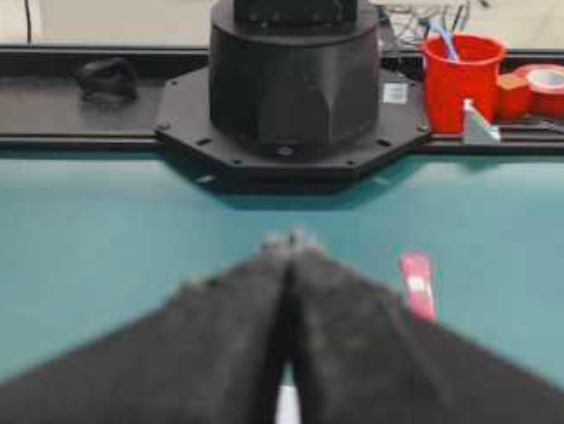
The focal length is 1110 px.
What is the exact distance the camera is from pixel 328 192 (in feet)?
2.549

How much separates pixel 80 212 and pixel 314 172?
0.533 ft

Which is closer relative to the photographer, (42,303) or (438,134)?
(42,303)

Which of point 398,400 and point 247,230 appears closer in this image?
point 398,400

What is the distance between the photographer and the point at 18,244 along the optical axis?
2.354 ft

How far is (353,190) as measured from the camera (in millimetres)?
785

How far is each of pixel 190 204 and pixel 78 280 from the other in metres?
0.111

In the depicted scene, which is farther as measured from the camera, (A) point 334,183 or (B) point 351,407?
(A) point 334,183

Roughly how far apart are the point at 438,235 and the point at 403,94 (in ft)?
0.626

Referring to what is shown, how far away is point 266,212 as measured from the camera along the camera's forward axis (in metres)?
0.754

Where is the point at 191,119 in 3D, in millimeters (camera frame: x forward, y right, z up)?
(822, -67, 69)

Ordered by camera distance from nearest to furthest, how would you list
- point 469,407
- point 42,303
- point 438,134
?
point 469,407
point 42,303
point 438,134

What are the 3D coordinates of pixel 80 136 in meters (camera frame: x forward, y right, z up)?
(0.832, -0.151, 0.057)

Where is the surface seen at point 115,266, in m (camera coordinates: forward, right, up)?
(0.696, -0.105, -0.034)

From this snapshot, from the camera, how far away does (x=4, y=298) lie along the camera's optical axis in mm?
666

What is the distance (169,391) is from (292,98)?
690 mm

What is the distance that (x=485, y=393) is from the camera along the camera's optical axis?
72 millimetres

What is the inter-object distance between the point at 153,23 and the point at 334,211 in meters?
0.931

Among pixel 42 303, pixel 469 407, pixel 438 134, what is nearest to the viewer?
pixel 469 407

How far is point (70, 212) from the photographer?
2.464 feet

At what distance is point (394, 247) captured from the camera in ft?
2.355

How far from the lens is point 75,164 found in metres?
0.809

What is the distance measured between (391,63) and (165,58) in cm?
19.4
